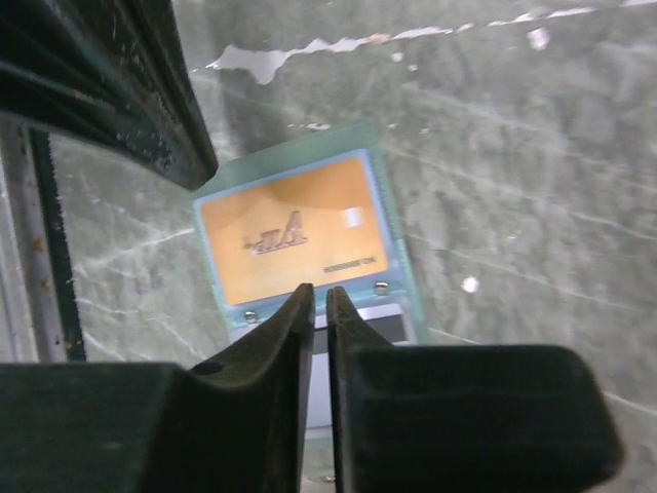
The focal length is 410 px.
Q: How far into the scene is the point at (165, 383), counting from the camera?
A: 3.5 cm
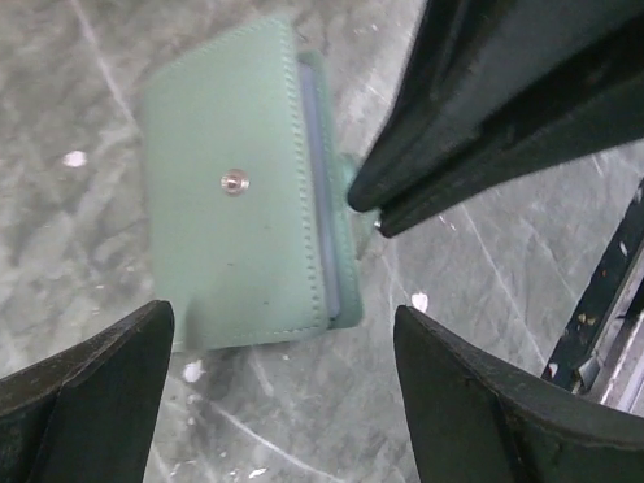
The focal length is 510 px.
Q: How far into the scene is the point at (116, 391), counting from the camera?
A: 10.4 cm
